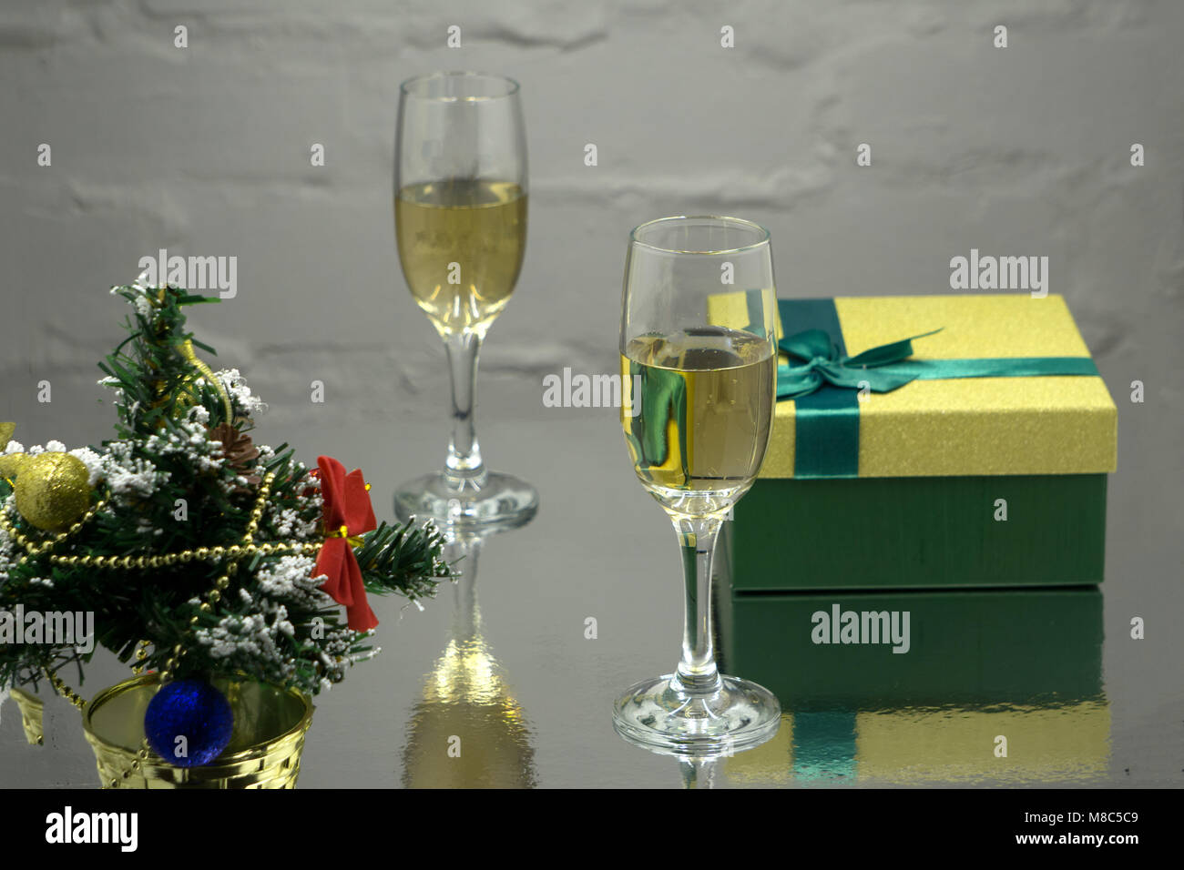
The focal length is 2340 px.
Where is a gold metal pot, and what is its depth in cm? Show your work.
Location: (232, 768)
Opposite edges: (87, 737), (303, 737)
Apparent size = 303 - 87 = 216 px
True size ≈ 7.9 cm
Distance from the camera = focal length × true size / apparent size = 2340 × 7.9 / 216 = 85.6 cm
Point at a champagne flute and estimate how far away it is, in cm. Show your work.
Location: (699, 449)
Opposite edges: (699, 217), (699, 756)
Apparent size = 756 - 217 = 539 px
True size ≈ 19.5 cm
Distance from the camera = focal length × true size / apparent size = 2340 × 19.5 / 539 = 84.7 cm
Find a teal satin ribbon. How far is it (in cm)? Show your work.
Location: (872, 372)
Opposite edges: (777, 393), (1092, 360)
Apparent size = √((1092 - 777)² + (393 - 360)²) = 317 px
True size ≈ 13.6 cm
Distance from the camera = focal length × true size / apparent size = 2340 × 13.6 / 317 = 100.4 cm
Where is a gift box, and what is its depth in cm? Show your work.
Location: (927, 449)
Opposite edges: (764, 467), (1116, 428)
Apparent size = √((1116 - 764)² + (467 - 428)²) = 354 px
True size ≈ 14.8 cm
Distance from the camera = focal length × true size / apparent size = 2340 × 14.8 / 354 = 97.8 cm
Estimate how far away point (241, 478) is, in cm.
84.8
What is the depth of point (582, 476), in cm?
112.8
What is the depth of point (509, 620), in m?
0.975
